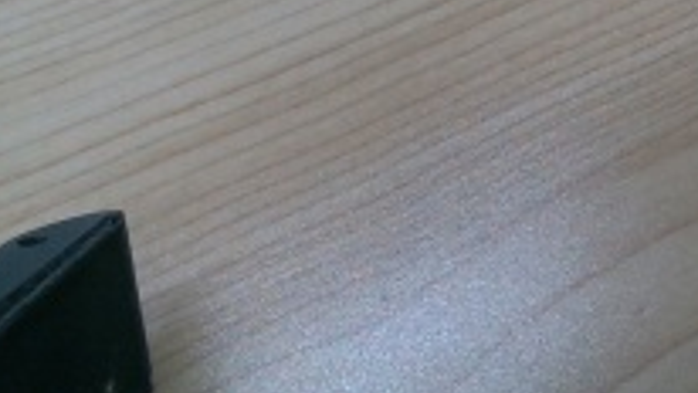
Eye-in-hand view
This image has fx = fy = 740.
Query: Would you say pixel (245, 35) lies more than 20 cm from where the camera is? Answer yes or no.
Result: no
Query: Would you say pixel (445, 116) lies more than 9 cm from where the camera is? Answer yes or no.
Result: yes
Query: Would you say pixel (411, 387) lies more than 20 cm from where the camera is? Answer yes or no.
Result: no
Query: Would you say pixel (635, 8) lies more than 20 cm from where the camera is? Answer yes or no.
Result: no
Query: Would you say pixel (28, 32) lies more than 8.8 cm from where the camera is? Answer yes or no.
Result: yes
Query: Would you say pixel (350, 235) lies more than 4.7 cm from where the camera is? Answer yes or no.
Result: yes
